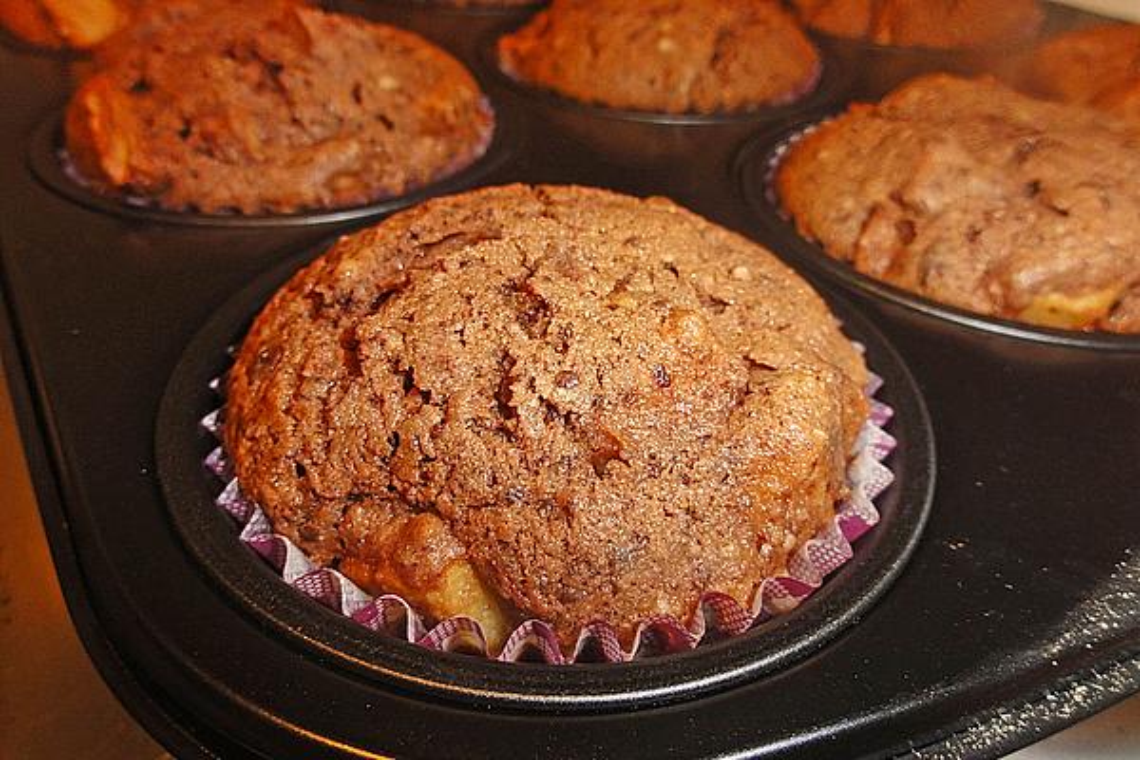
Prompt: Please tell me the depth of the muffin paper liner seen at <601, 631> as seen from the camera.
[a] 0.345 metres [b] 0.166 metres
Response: b

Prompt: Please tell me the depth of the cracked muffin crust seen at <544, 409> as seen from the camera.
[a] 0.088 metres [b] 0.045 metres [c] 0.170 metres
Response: c

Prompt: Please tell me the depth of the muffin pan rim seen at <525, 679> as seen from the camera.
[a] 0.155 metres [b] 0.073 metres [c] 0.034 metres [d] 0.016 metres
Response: a

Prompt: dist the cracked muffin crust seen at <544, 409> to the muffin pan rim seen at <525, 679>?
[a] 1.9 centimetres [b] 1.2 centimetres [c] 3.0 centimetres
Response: c

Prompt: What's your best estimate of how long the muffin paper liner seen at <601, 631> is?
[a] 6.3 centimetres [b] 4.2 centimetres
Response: a

